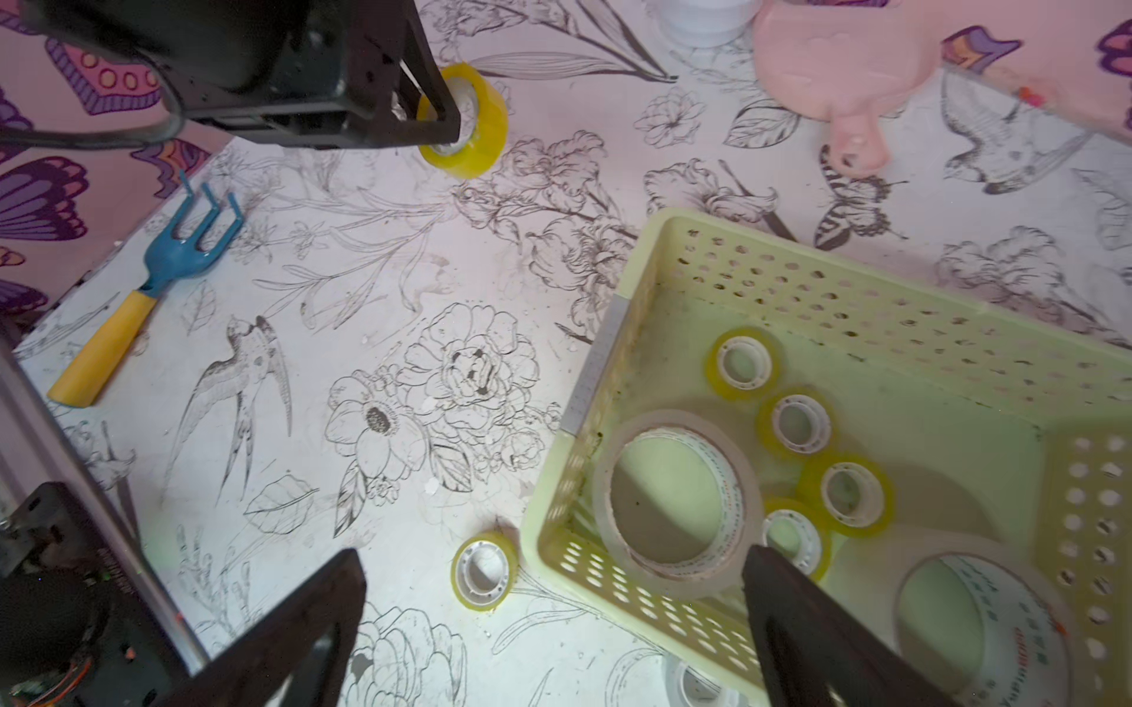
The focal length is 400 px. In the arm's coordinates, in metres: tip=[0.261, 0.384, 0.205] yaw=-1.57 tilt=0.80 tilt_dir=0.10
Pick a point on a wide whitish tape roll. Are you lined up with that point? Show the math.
Wide whitish tape roll: pixel (1023, 671)
Where the gripper would land if it went straight down: (586, 523)
Gap right in the picture ≈ 0.230 m
Gap up in the picture ≈ -0.062 m
Picture right, in the arm's axes = (cos(yaw), sin(yaw)) = (cos(-1.57), sin(-1.57)) = (0.001, -1.000)
Picture up, in the arm's axes = (-sin(yaw), cos(yaw)) = (1.000, 0.001)
Move = gap right × picture right + gap up × picture up = 0.230 × (0.001, -1.000) + (-0.062) × (1.000, 0.001) = (-0.062, -0.230) m
Target = tip + move = (0.261, 0.384) + (-0.062, -0.230) = (0.199, 0.154) m
Length of the move = √((-0.062)² + (-0.230)²) = 0.238 m
Lined up (within 0.02 m)? 0.238 ≥ 0.02, so no
